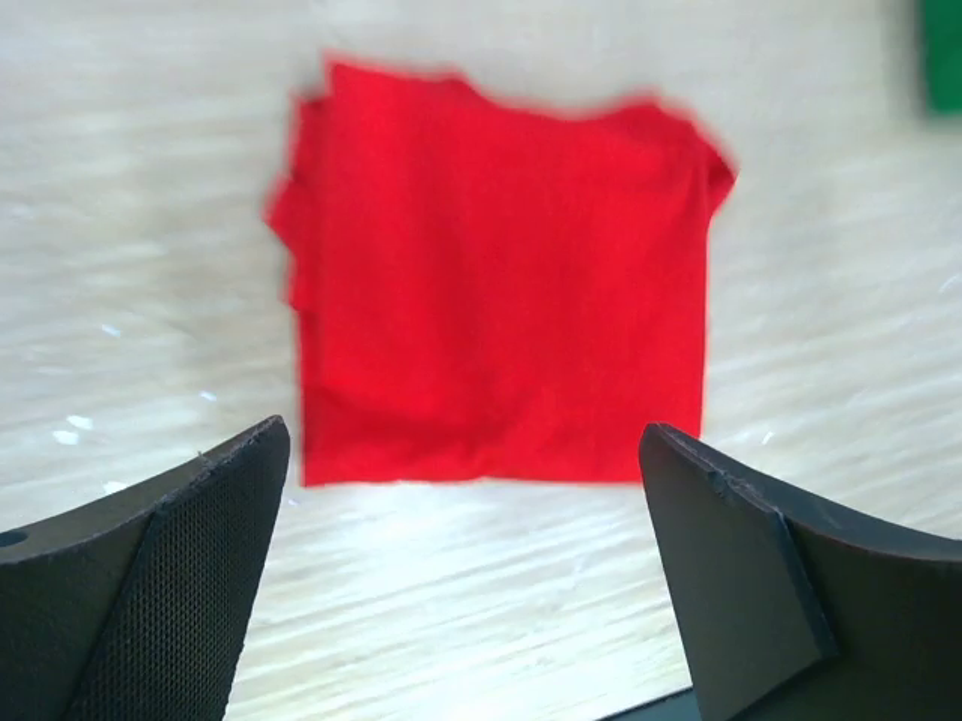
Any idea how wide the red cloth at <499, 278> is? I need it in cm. About 24 centimetres.
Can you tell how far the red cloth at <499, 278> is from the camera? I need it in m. About 0.33 metres.
